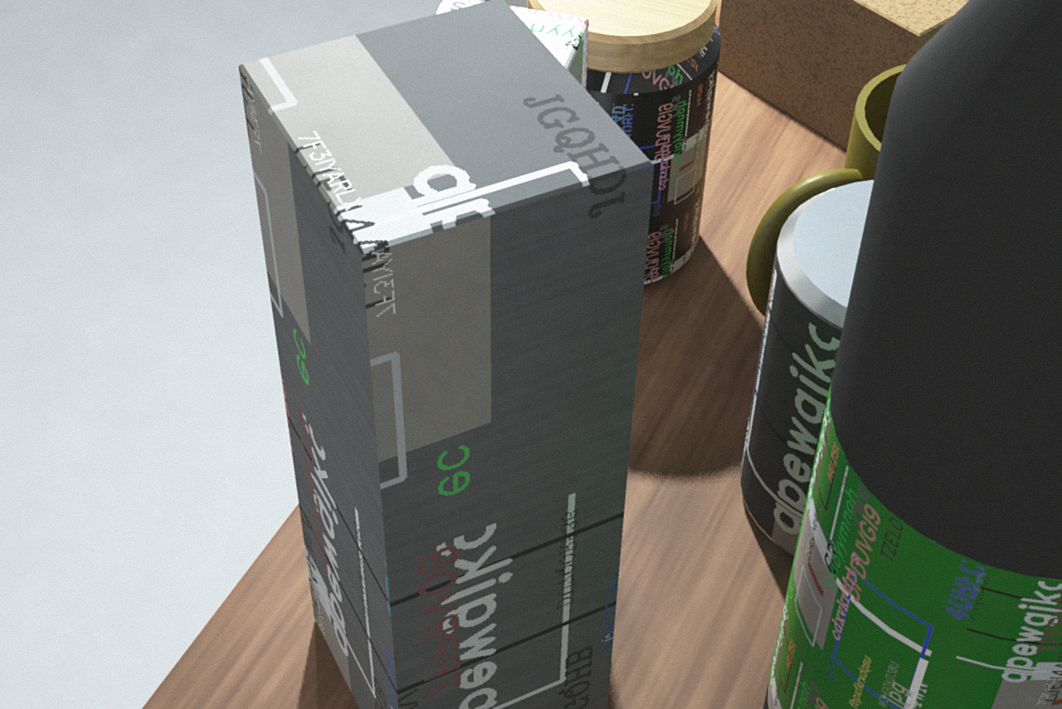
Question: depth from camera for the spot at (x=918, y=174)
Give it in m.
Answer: around 0.281m

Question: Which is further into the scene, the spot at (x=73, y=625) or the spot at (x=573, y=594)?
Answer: the spot at (x=73, y=625)

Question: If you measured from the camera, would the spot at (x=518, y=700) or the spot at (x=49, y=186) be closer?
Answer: the spot at (x=518, y=700)

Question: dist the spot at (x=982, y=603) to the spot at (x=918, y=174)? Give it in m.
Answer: around 0.097m

